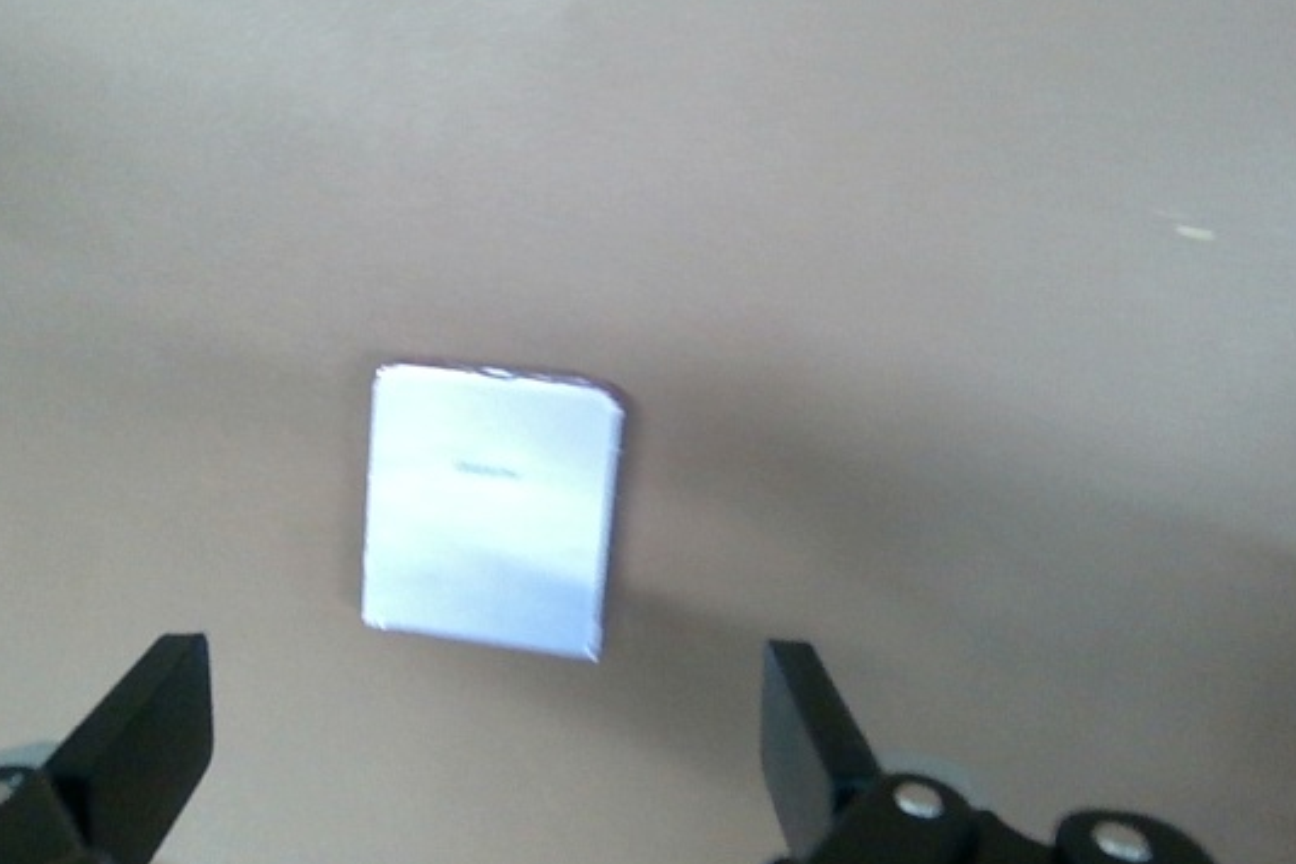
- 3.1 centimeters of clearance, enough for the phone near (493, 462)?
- no
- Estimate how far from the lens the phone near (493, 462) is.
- Somewhere near 11.1 inches.
